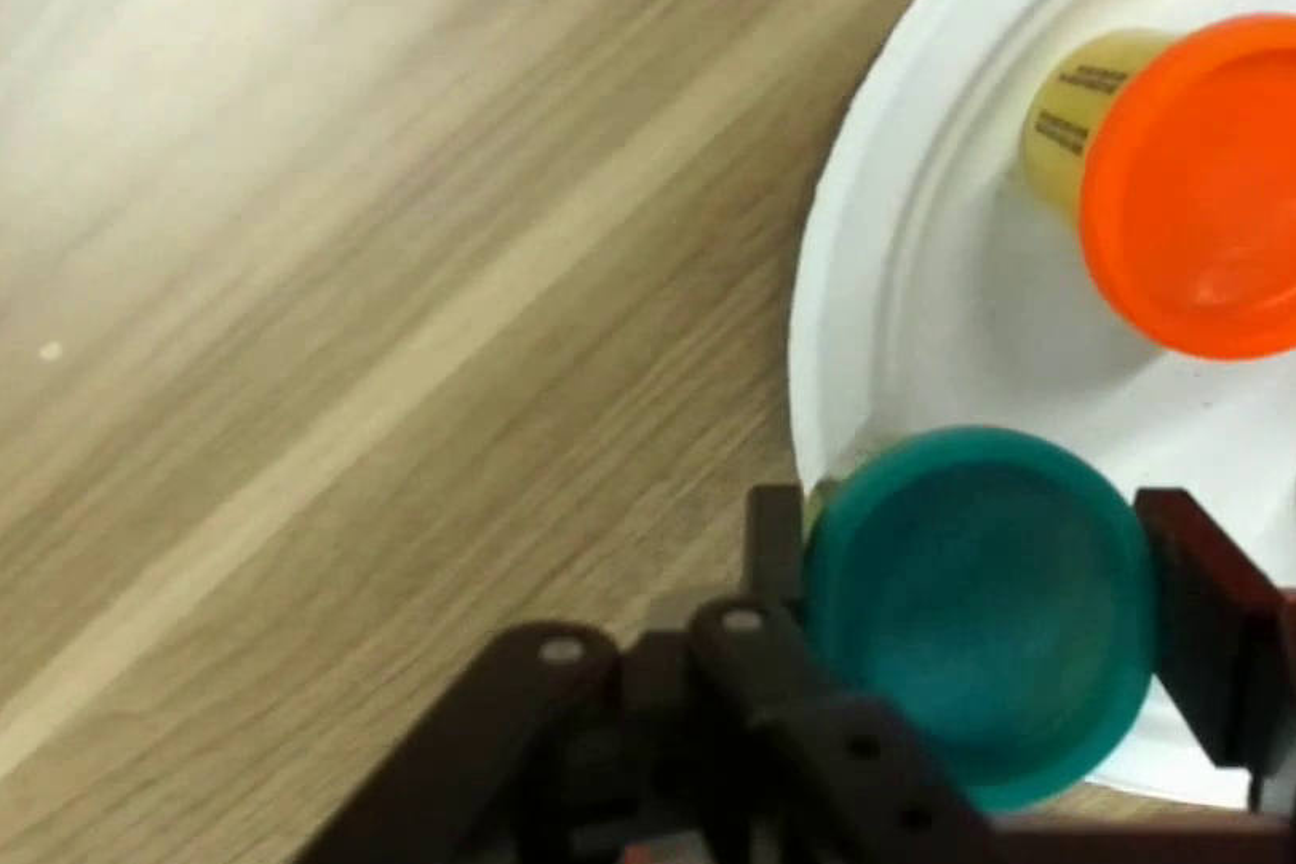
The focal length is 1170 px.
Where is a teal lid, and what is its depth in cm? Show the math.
Position in the image: (977, 567)
Edges: (854, 472), (1130, 722)
Size in the image = √((1130 - 854)² + (722 - 472)²) = 372 px
Physical size ≈ 4.9 cm
Distance = focal length × physical size / size in the image = 1170 × 4.9 / 372 = 15.4 cm
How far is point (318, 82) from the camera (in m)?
0.213
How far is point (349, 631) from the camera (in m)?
0.260
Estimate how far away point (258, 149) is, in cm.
21.7
